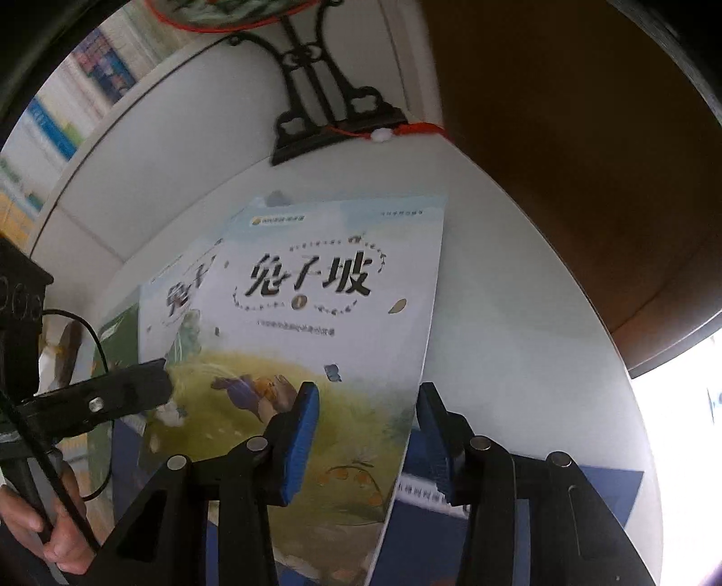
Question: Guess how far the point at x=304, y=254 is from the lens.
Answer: approximately 0.162 m

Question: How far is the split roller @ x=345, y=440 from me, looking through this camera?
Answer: not found

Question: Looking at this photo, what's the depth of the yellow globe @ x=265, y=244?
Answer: can't see any yellow globe

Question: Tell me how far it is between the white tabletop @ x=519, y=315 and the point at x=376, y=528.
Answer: approximately 0.120 m

